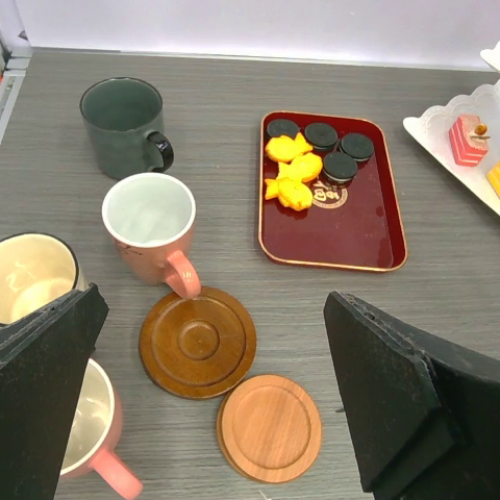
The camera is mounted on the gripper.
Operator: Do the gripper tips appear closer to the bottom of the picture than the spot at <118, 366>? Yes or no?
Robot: No.
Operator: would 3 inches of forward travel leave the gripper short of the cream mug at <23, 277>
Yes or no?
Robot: Yes.
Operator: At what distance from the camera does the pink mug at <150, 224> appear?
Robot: 16.6 inches.
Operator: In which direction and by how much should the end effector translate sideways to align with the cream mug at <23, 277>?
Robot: Left by 7.1 inches.
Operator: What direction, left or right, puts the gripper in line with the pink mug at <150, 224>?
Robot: Left.
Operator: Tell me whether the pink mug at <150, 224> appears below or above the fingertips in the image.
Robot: Above.
